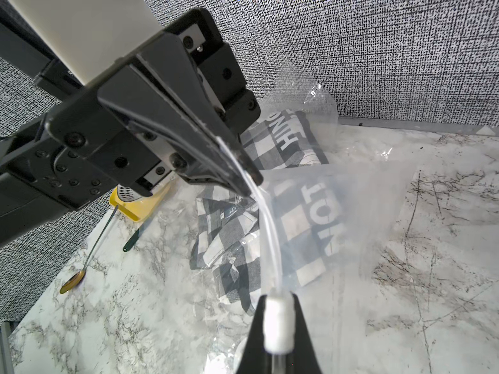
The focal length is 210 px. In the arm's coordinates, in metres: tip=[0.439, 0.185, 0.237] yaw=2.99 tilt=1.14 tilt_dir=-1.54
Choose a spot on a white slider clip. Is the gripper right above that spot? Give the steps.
White slider clip: pixel (278, 332)
Where the gripper would land: (346, 342)
Gap right in the picture ≈ 0.008 m (measured parallel to the ground, though from here the point appears left of the landing spot)
Gap up in the picture ≈ -0.011 m (measured parallel to the ground, though from here the point appears above the landing spot)
Picture right, in the arm's axes = (cos(yaw), sin(yaw)) = (cos(2.99), sin(2.99)) = (-0.989, 0.151)
Picture up, in the arm's axes = (-sin(yaw), cos(yaw)) = (-0.151, -0.989)
Move = gap right × picture right + gap up × picture up = 0.008 × (-0.989, 0.151) + (-0.011) × (-0.151, -0.989) = (-0.006, 0.012) m
Target = tip + move = (0.439, 0.185) + (-0.006, 0.012) = (0.433, 0.197) m
Length of the move = √((-0.006)² + 0.012²) = 0.013 m
Lined up (within 0.02 m)? 0.013 < 0.02, so yes
